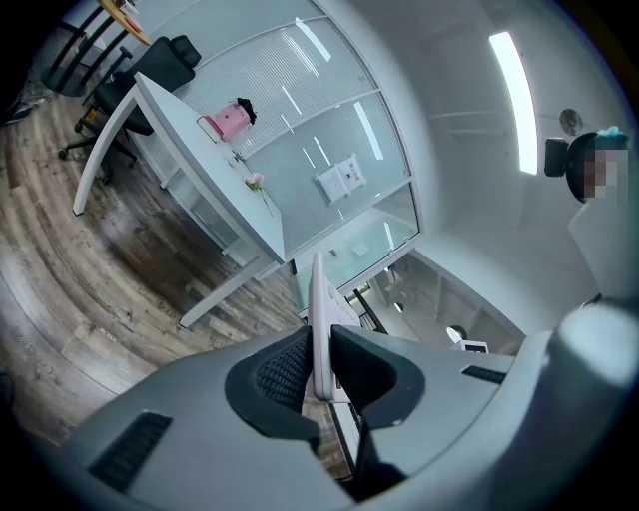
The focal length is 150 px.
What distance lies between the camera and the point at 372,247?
2.551 m

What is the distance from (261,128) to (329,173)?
81.3 centimetres

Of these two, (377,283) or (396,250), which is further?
(377,283)

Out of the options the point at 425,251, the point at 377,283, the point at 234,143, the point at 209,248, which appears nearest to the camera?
the point at 234,143

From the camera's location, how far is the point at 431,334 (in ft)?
14.106

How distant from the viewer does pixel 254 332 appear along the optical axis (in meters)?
1.232

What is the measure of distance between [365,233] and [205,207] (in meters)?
2.494

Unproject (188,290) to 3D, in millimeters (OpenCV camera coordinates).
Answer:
(-930, 259, 861)

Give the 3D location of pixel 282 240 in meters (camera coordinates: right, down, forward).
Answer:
(-0.209, -0.083, 0.834)

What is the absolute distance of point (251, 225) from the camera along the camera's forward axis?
0.534 m

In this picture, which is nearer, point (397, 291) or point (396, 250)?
point (396, 250)

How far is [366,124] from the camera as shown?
1.304 metres

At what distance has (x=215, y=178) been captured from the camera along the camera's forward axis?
0.451 metres

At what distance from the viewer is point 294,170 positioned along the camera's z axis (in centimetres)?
138.8

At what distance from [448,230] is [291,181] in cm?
282.9

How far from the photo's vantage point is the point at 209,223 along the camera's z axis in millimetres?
1376

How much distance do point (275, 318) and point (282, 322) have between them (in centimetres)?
13.9

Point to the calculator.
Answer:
[318, 329]
